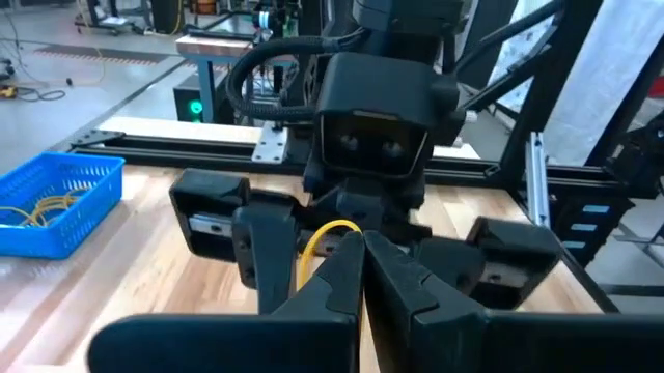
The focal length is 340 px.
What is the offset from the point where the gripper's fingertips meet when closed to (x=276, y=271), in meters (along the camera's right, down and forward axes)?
(-0.034, 0.015, 0.030)

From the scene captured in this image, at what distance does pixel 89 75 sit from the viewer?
3388 millimetres

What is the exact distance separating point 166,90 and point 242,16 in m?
1.619

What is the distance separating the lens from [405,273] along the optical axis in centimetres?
7.5

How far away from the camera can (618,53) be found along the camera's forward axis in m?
2.049

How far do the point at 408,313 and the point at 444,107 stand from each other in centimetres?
9.9

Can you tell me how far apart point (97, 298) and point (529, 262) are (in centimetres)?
38.6

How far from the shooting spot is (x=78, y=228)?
1.264 feet

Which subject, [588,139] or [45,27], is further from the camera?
[45,27]

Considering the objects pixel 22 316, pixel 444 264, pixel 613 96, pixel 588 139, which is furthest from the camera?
pixel 588 139

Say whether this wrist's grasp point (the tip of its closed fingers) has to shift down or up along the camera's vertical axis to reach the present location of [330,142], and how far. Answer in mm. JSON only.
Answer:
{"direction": "up", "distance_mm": 40}

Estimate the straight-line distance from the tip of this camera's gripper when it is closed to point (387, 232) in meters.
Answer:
0.057

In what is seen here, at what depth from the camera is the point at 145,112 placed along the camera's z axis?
109.87 inches

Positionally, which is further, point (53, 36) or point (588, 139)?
point (53, 36)

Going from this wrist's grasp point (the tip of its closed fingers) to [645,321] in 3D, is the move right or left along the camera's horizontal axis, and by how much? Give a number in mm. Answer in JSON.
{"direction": "right", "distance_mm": 23}

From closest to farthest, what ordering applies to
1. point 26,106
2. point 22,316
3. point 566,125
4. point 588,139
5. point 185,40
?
1. point 22,316
2. point 185,40
3. point 588,139
4. point 566,125
5. point 26,106

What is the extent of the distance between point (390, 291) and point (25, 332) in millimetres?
387

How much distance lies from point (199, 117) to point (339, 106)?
210.1 centimetres

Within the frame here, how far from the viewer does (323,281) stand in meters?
0.070

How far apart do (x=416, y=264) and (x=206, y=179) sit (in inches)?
4.56

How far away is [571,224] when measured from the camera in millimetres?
613

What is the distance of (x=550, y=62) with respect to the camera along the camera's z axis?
47.1cm

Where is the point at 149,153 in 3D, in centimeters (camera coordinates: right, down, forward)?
(-30.4, -5.9, 55.2)

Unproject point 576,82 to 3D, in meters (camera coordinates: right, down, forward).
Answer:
(1.727, -0.765, 2.372)

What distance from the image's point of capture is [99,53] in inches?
160.95

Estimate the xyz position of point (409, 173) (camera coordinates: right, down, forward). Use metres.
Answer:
(0.035, -0.008, 0.159)

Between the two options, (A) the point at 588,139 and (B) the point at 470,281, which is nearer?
(B) the point at 470,281
